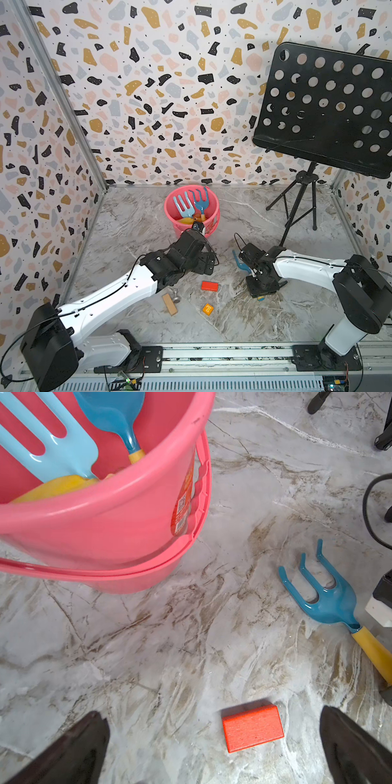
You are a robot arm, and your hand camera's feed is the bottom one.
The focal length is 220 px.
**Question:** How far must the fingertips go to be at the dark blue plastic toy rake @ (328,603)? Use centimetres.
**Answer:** 23 centimetres.

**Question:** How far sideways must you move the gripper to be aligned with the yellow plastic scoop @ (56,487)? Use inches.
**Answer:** Left by 5 inches.

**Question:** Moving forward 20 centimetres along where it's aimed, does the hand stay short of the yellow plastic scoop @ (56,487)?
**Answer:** No.

